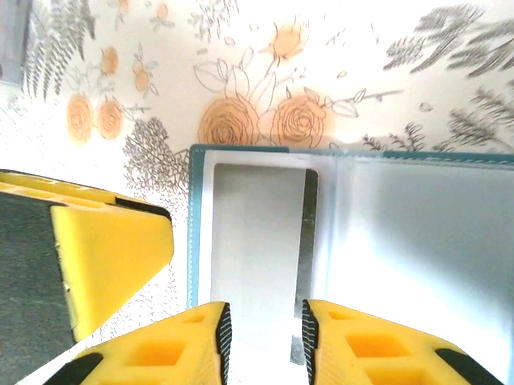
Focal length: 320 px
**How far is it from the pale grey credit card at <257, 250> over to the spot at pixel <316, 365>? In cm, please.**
Somewhere around 8.3 centimeters.

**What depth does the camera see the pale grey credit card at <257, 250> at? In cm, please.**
15.6 centimeters, roughly.

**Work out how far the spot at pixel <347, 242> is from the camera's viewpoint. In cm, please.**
Its depth is about 13.2 centimeters.

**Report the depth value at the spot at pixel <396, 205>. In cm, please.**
The depth is 12.3 centimeters.

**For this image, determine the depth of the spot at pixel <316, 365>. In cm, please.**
7.5 centimeters, roughly.

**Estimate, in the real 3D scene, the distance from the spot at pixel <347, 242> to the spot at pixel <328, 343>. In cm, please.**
Straight line: 7.1 centimeters.

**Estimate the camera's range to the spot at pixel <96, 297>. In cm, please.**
About 8.4 centimeters from the camera.

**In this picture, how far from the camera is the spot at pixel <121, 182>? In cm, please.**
Roughly 22.3 centimeters from the viewpoint.

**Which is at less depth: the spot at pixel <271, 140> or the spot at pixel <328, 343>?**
The spot at pixel <328, 343> is nearer the lens.

